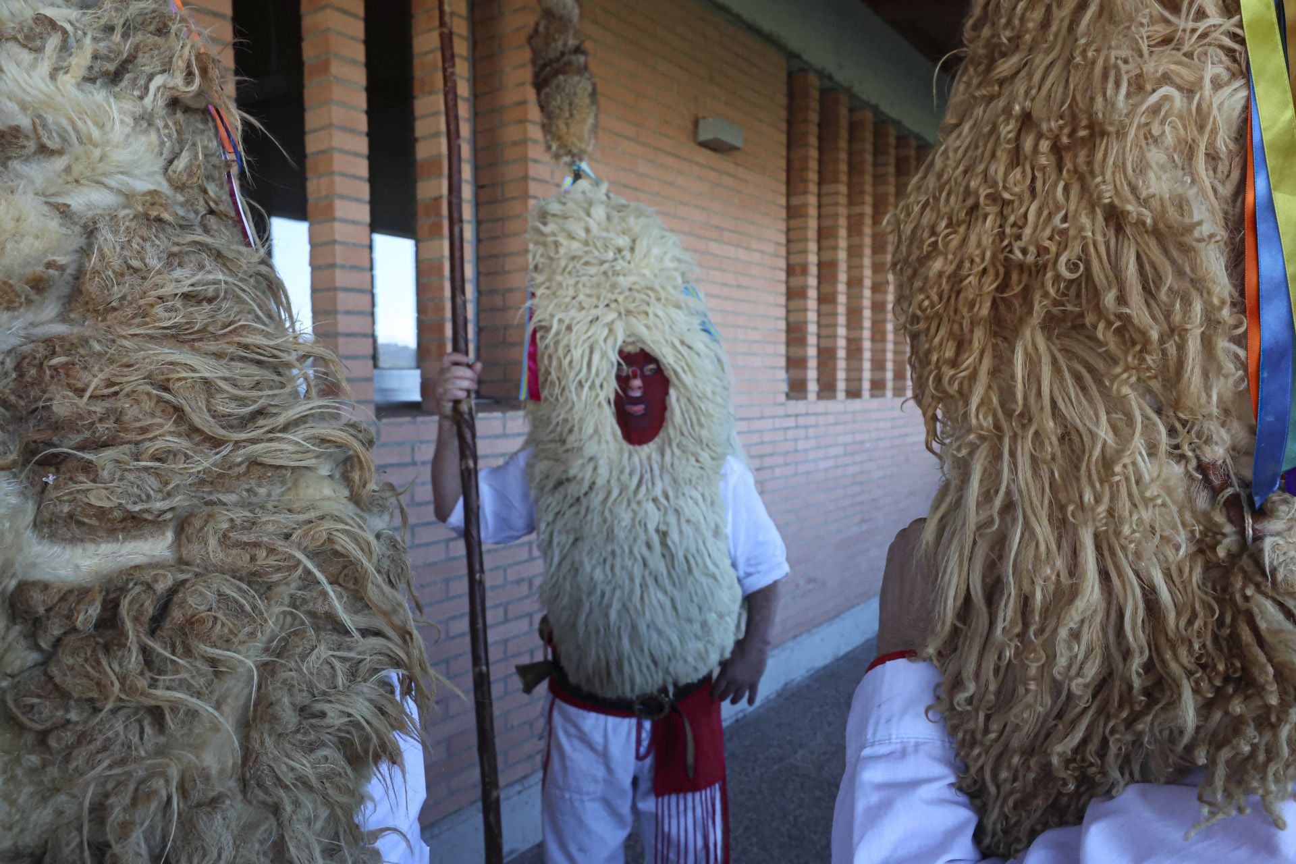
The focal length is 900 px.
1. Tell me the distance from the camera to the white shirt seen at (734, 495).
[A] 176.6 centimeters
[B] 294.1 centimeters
[A]
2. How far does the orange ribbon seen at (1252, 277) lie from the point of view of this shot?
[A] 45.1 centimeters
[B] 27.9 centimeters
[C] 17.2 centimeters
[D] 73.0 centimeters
[D]
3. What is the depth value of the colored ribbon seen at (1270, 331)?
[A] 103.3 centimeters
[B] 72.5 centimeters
[B]
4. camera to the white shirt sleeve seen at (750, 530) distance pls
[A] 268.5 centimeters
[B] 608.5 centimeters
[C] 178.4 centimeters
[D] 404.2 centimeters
[C]
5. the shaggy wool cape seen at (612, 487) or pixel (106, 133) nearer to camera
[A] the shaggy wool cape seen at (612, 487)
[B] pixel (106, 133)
[B]
